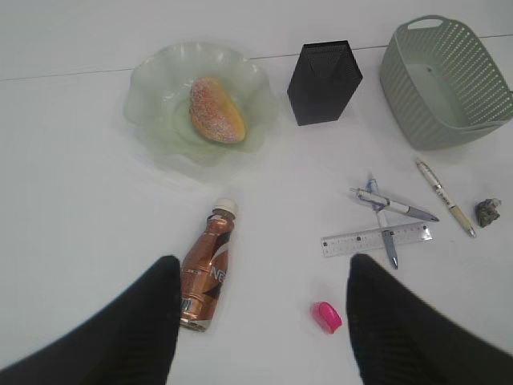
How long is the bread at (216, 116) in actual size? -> It comes to about 4.2 in.
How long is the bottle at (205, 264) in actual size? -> It comes to about 6.6 in.
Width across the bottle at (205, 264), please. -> Somewhere near 2.0 in.
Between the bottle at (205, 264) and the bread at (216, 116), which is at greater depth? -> I'd go with the bread.
